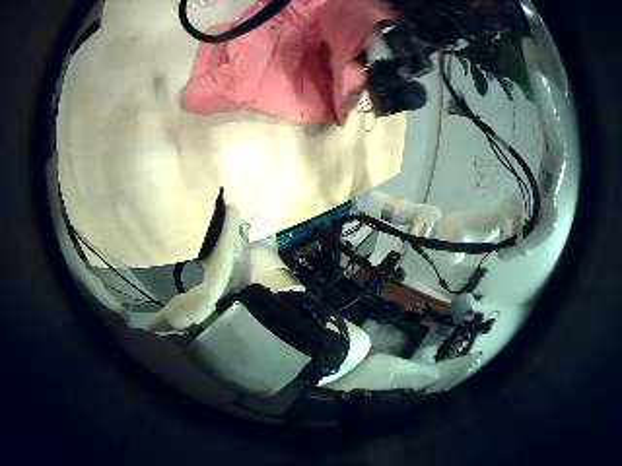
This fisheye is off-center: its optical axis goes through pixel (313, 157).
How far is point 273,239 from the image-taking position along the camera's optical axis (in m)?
0.331

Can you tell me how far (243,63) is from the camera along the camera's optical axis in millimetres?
125

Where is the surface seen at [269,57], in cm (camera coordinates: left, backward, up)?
(5.4, -15.3, 12.2)

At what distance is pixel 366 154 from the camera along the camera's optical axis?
18.50 inches

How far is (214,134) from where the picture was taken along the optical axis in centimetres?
18.9

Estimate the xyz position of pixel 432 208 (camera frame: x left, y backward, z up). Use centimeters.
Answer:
(-37.4, -36.5, -16.2)

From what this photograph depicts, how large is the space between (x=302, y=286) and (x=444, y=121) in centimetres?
127.2

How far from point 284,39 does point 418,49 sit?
0.173m

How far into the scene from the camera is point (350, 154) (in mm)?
411

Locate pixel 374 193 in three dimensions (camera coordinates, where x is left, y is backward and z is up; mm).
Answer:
(-230, -523, -136)

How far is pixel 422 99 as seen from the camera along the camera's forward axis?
5.14 inches

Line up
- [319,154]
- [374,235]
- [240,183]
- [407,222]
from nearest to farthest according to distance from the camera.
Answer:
1. [240,183]
2. [319,154]
3. [407,222]
4. [374,235]

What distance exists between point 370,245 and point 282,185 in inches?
54.69

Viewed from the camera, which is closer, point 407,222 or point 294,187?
point 294,187

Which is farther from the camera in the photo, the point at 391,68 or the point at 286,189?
the point at 286,189

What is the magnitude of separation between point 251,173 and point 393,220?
46.6cm

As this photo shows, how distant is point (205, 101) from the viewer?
11.3cm

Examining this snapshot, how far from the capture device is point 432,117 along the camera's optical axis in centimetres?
90.7

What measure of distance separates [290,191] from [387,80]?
0.257 meters

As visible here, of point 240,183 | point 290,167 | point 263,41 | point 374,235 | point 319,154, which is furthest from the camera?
point 374,235

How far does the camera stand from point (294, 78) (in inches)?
7.83

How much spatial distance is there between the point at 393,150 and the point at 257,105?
2.101ft

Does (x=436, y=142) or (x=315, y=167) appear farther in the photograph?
(x=436, y=142)
